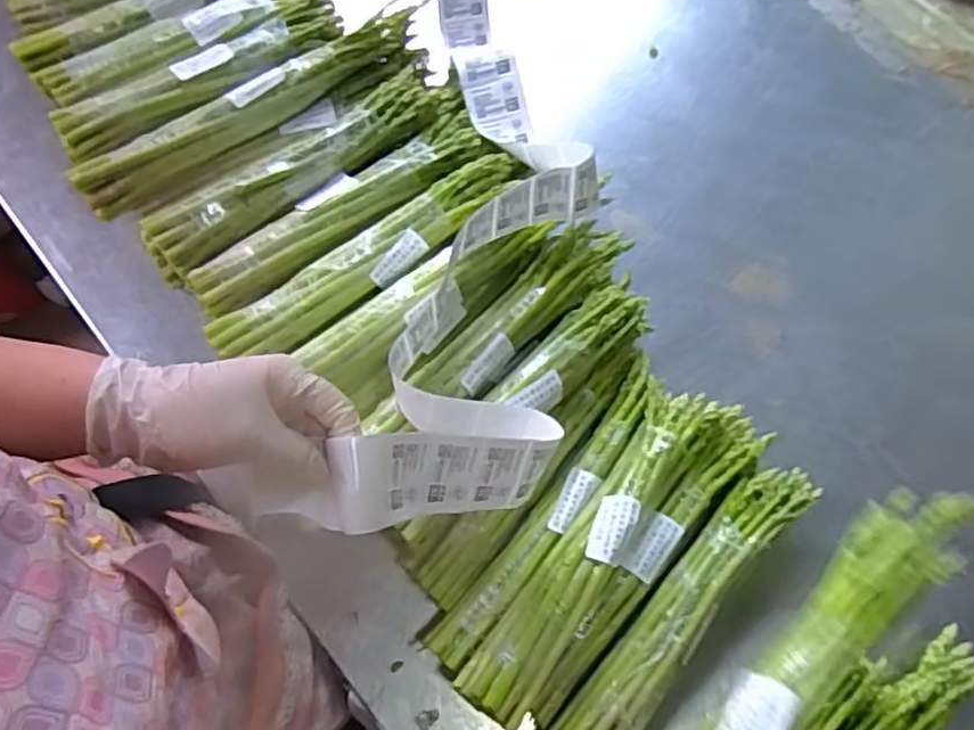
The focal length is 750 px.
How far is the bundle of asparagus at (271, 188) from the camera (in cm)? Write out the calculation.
Endpoints: (153, 258), (436, 94)
True span ≈ 26.8 cm
Apparent span = √((436 - 153)² + (258 - 94)²) = 327 px
Distance = focal length × true span / apparent span = 750 × 26.8 / 327 = 61.5 cm
